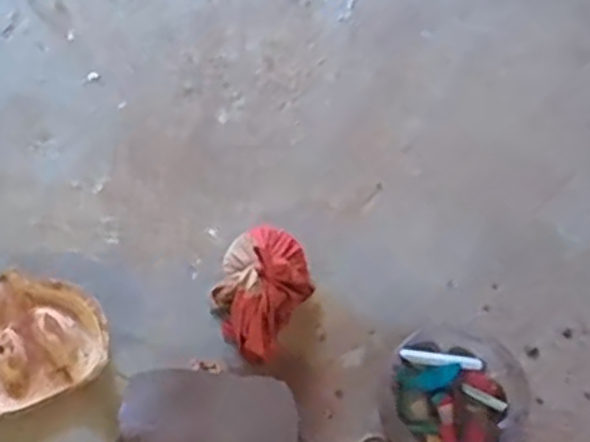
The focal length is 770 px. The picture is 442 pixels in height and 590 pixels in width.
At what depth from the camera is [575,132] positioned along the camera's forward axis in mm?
1661

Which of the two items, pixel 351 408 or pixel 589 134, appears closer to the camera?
pixel 351 408

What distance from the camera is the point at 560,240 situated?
1.572 m

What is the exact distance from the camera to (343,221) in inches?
58.12

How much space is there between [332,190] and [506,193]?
33.3 cm

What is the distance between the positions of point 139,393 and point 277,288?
1.034 ft

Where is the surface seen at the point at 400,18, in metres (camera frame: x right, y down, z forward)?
(0.210, -0.424, 1.737)

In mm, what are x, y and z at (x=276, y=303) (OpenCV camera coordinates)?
(-39, 150, 1392)

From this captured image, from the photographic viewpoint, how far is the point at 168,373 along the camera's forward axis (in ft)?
4.255

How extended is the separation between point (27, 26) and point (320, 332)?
0.916 meters

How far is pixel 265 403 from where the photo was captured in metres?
1.302

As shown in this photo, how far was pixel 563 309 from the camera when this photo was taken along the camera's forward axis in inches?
59.21

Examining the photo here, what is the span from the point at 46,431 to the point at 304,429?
464 mm

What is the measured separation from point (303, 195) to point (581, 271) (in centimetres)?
53.4

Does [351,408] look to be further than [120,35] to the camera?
No

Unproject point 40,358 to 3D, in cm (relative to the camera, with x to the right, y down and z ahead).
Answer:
(-46.3, 24.9, 132.2)

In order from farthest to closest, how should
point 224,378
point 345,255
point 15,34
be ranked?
point 15,34 → point 345,255 → point 224,378

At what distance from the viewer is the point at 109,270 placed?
1.474m

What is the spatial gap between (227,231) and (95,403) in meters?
0.425

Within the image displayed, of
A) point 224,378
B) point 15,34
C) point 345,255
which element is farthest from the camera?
point 15,34

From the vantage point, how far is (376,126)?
1626 mm

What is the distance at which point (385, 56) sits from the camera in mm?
1692

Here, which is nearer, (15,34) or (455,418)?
(455,418)
